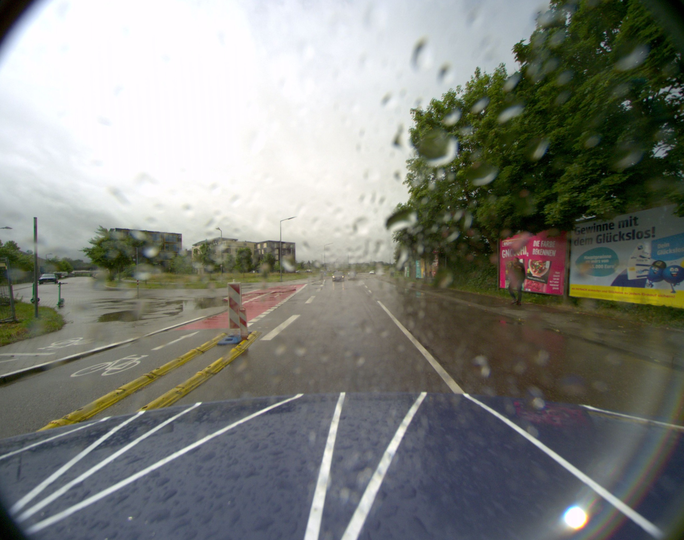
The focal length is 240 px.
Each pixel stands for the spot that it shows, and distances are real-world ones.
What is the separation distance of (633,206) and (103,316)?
16.7 metres

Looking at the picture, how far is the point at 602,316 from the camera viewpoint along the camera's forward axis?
7.07 meters

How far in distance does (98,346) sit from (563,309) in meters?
13.6

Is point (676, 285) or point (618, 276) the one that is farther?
point (618, 276)

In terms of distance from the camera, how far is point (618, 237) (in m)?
6.94

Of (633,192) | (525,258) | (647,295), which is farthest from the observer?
(525,258)

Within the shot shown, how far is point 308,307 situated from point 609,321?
982 cm

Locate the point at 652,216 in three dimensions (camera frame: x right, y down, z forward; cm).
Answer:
(787, -144, 612)

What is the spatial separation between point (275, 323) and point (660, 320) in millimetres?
10128

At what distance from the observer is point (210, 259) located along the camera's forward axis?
3991 cm

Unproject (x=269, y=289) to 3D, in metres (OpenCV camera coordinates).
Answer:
(-6.59, 1.50, 21.44)

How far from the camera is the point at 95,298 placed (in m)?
16.4

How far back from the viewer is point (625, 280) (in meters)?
6.71

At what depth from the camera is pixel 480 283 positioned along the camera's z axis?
1396 cm

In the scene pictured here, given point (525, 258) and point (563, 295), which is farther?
point (525, 258)

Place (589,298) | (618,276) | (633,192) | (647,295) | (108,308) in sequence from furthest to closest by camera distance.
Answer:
(108,308) → (589,298) → (618,276) → (647,295) → (633,192)

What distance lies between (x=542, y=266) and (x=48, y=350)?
15324mm

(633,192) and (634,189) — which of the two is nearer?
(633,192)

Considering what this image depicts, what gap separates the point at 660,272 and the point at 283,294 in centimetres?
1595

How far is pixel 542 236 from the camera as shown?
9.67m

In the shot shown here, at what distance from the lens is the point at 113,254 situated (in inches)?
1306

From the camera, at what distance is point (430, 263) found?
20.3m

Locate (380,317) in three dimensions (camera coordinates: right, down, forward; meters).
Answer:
(1.27, 1.53, 8.25)
